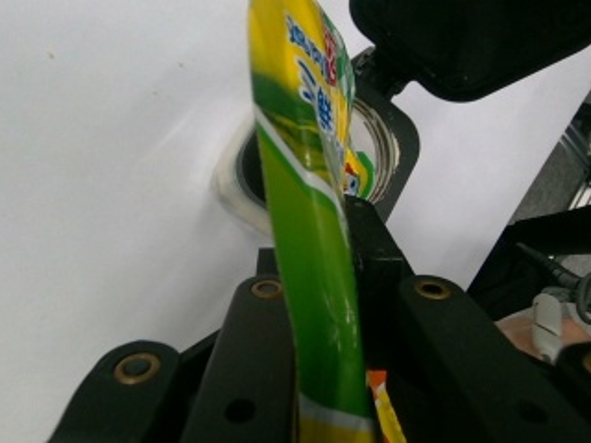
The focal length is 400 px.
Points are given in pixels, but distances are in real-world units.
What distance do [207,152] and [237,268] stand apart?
73mm

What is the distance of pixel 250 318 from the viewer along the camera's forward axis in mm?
71

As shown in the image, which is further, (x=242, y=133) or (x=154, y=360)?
(x=242, y=133)

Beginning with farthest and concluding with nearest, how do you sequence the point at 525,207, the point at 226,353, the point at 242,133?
the point at 525,207 > the point at 242,133 > the point at 226,353

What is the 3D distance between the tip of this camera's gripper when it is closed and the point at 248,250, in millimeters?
143

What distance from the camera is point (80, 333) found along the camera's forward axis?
214mm

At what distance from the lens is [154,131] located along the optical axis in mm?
228

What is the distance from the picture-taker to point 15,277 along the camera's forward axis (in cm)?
20.3

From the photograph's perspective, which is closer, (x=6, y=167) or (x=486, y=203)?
(x=6, y=167)

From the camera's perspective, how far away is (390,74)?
18.6cm

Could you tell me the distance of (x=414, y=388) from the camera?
70 mm

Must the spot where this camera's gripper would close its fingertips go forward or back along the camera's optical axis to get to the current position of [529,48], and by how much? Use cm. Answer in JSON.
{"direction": "forward", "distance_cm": 3.7}

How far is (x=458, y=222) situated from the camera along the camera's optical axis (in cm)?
31.0

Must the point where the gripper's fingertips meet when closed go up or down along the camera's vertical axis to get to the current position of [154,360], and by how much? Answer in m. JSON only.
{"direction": "down", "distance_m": 0.020}

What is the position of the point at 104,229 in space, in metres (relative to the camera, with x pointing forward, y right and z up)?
(0.219, -0.106, -0.005)

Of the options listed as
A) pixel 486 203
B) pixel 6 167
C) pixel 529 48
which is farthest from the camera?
pixel 486 203

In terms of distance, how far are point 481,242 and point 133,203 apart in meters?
0.257

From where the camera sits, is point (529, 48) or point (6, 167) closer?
point (529, 48)

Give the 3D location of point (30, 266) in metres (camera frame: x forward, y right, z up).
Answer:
(0.205, -0.139, -0.024)

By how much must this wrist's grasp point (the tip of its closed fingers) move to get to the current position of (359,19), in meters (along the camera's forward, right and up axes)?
(0.058, 0.020, 0.088)

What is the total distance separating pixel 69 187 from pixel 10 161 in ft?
0.099

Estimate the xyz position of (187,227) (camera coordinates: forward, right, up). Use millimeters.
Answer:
(236, -64, -4)

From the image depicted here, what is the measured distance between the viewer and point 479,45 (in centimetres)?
15.8

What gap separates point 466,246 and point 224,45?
228mm

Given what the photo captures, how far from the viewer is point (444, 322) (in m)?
0.068

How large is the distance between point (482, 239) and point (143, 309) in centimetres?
25.5

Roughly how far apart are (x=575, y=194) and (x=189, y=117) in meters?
1.528
